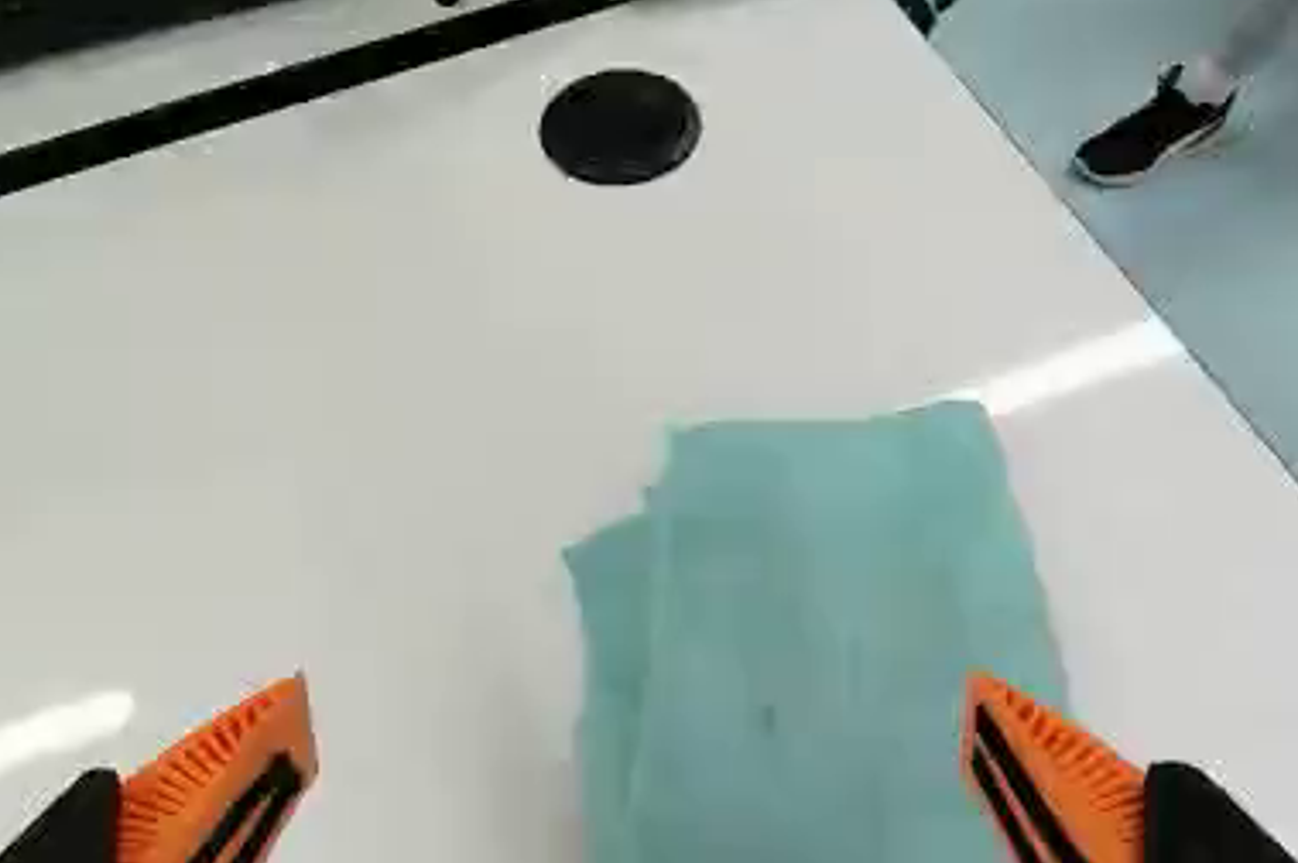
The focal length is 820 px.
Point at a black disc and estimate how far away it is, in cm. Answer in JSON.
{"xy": [621, 124], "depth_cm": 45.5}
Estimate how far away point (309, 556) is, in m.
0.357
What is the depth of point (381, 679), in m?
0.332
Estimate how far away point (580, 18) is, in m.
0.512
